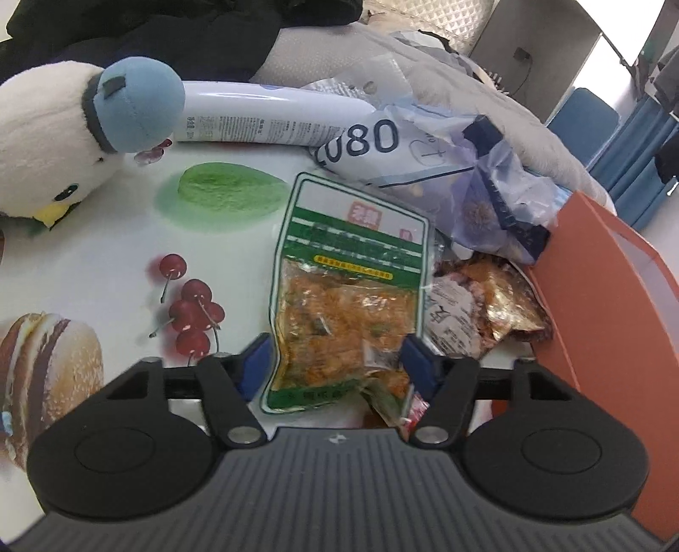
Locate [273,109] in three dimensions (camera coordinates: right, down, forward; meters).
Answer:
(-0.059, -0.141, 0.258)

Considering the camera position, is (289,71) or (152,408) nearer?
(152,408)

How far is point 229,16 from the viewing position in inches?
12.19

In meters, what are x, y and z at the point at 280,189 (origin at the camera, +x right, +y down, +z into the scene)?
(-0.049, -0.064, 0.258)

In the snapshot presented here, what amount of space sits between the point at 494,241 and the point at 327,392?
18.7cm

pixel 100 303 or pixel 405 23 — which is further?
pixel 405 23

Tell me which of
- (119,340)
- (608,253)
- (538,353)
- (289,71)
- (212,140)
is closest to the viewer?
(119,340)

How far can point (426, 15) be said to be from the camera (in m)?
1.243

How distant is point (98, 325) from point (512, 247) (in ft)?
1.019

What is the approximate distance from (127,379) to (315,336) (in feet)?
0.290

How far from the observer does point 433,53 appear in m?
0.844

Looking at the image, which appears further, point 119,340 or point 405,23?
point 405,23

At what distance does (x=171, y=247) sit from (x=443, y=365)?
17.5 cm

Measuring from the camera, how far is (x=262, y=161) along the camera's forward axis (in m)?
0.275

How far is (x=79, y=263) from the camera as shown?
0.505 feet

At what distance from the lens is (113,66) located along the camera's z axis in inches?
4.77

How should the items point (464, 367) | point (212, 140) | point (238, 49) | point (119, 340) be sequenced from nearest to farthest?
point (464, 367), point (119, 340), point (212, 140), point (238, 49)

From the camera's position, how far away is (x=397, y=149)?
0.254m

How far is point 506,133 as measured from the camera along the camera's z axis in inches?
19.74

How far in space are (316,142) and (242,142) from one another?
7.2cm

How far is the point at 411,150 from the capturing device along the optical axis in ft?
0.817

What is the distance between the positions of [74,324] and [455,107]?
572 mm

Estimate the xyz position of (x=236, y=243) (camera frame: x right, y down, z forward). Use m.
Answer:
(-0.070, -0.015, 0.208)
